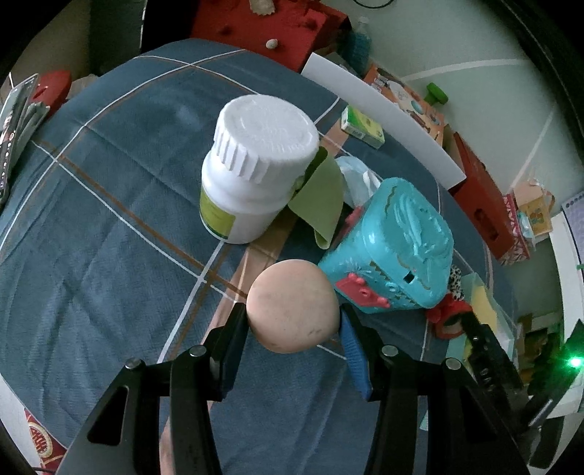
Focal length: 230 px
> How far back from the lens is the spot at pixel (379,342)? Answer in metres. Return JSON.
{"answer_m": 0.084}
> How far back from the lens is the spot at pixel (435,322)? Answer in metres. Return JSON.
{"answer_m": 0.203}
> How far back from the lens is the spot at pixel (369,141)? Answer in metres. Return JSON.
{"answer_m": 0.282}
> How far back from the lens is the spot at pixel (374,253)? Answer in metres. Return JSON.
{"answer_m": 0.122}
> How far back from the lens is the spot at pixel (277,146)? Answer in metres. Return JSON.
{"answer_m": 0.090}
